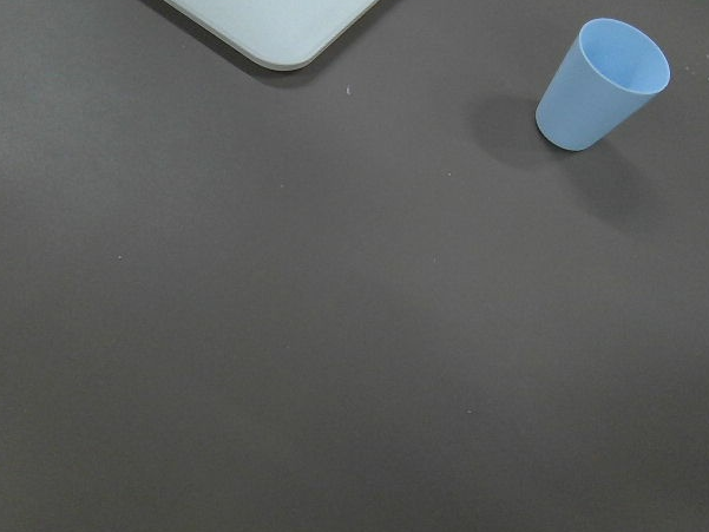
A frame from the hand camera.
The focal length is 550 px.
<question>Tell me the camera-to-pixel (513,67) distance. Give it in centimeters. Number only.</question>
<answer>50.5</answer>
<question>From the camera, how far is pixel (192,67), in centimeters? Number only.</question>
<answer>41.7</answer>
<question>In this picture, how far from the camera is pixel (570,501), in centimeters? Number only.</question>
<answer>33.6</answer>
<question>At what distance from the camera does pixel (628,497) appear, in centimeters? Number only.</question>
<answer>34.6</answer>
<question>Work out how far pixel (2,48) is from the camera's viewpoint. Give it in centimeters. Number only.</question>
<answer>38.5</answer>
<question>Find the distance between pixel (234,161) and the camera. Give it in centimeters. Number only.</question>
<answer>38.9</answer>
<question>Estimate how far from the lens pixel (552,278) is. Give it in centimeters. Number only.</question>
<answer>40.9</answer>
